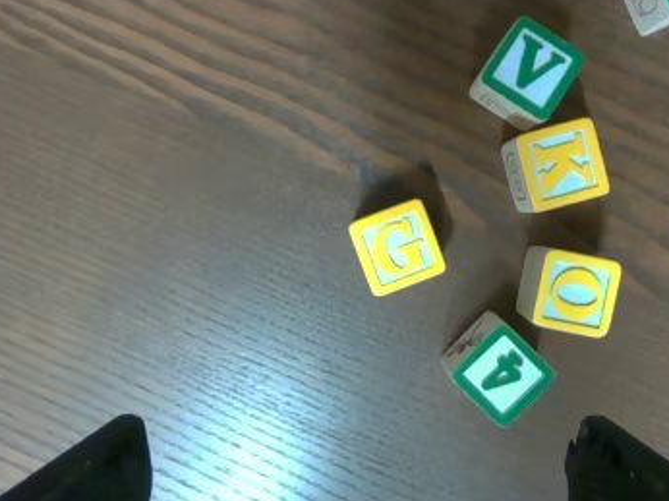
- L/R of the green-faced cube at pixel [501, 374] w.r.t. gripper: right
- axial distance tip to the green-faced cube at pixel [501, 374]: 12 centimeters
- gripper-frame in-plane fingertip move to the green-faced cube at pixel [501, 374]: right 6 centimeters, then down 8 centimeters
